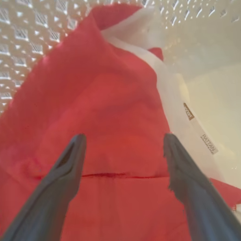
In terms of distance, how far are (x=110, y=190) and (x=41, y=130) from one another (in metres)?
0.07

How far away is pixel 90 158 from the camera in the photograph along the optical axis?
163 millimetres

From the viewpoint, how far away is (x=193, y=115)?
0.18 m

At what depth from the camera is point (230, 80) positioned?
0.591 ft

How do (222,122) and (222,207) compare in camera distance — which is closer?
(222,207)

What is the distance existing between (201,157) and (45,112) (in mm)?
136

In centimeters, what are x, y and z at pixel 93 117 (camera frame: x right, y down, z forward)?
(-2.1, -0.2, 15.7)

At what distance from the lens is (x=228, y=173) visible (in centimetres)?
17.9

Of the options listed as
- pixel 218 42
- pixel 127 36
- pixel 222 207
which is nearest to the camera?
pixel 222 207

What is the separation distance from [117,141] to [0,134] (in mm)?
85

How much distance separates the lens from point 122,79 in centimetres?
15.1

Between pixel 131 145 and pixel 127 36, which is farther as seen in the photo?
pixel 131 145

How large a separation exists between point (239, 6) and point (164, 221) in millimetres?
172

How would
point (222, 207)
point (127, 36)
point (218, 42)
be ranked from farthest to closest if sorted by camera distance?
point (218, 42) > point (127, 36) > point (222, 207)

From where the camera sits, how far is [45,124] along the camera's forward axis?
0.509 feet

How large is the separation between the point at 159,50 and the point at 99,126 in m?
0.08

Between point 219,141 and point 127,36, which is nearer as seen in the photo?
point 127,36

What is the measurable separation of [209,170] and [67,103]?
0.13 metres

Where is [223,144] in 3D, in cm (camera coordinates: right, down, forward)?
(9.6, 2.3, 18.1)

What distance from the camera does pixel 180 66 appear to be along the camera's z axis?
0.582ft

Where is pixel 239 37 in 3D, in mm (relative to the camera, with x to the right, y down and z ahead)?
(92, -65, 147)

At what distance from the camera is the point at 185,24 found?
0.15m

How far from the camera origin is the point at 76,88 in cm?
14.8
